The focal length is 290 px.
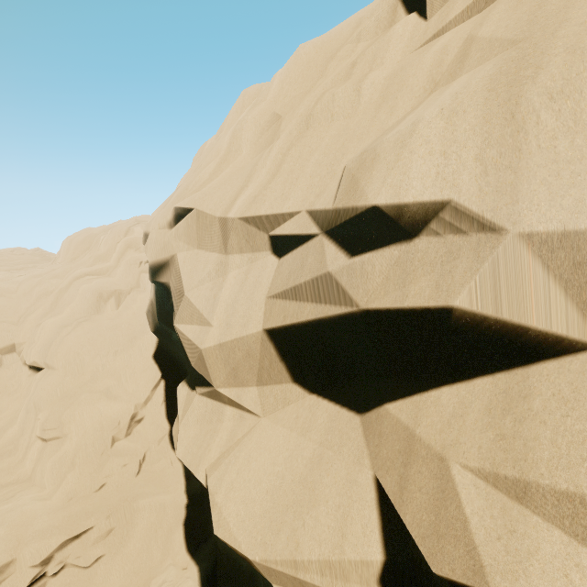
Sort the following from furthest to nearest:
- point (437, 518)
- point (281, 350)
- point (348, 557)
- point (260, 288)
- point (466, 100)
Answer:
point (260, 288) > point (281, 350) > point (348, 557) > point (466, 100) > point (437, 518)

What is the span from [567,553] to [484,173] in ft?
6.38

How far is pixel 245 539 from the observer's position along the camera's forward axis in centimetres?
280

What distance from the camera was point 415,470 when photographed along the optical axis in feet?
6.55

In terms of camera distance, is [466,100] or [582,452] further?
[466,100]

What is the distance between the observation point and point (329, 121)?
159 inches

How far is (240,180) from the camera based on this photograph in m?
4.75

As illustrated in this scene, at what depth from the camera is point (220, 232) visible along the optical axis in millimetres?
4418

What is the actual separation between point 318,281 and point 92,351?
42.6ft

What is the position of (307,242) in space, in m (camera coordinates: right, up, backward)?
(0.15, 0.55, -3.16)

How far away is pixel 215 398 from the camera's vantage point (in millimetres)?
4320

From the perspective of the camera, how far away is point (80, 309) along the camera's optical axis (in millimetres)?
13344

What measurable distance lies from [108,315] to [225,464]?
12.5m

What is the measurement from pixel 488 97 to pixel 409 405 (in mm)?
2185

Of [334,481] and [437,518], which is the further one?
[334,481]

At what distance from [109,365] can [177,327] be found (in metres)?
9.72

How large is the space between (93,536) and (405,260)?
1423 centimetres

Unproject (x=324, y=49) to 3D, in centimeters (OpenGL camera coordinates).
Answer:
(59, 473, -568)

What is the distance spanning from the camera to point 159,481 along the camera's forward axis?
12.0 m

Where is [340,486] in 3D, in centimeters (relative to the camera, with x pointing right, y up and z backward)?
(39, -160, -243)

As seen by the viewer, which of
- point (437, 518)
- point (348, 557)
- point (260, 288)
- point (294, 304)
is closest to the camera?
point (437, 518)

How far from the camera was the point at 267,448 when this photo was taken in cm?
331

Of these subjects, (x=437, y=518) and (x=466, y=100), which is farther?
(x=466, y=100)
